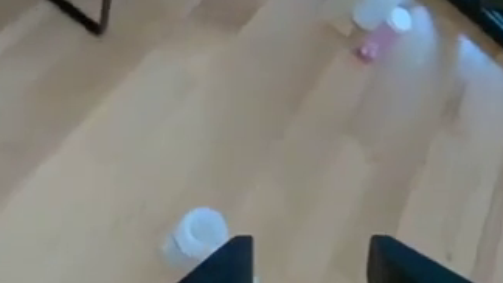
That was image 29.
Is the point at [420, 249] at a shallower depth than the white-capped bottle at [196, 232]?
No.
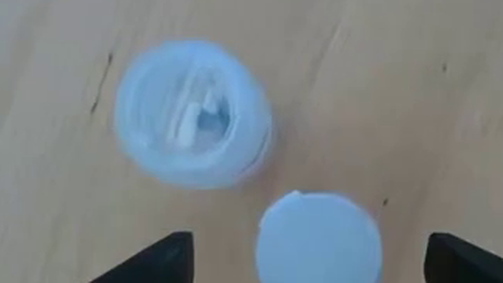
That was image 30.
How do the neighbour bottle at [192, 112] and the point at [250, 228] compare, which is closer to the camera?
That would be the neighbour bottle at [192, 112].
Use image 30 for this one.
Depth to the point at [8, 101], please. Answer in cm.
17.7 cm, roughly.
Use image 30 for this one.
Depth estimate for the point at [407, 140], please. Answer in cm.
The point at [407, 140] sits about 16.1 cm away.
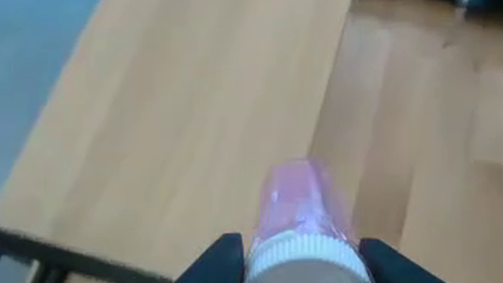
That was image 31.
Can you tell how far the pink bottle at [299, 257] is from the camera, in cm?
8.5 cm, roughly.
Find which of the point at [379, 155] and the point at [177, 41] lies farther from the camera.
Looks like the point at [379, 155].
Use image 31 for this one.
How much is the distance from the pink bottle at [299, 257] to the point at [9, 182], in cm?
They're about 31.3 cm apart.
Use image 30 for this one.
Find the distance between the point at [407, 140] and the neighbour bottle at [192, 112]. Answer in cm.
Approximately 8.1 cm.
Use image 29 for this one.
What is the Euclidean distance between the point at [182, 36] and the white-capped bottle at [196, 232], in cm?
roughly 21.3 cm
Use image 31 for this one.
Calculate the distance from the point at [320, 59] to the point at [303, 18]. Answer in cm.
Close to 4.1 cm.
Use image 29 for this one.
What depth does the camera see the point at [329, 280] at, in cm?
Looks like 42.5 cm.
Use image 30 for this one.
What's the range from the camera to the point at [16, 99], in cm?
Roughly 17.6 cm.
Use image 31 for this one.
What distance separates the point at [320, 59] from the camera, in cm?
It's 37.2 cm away.
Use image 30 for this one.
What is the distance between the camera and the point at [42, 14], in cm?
It's 17.7 cm away.
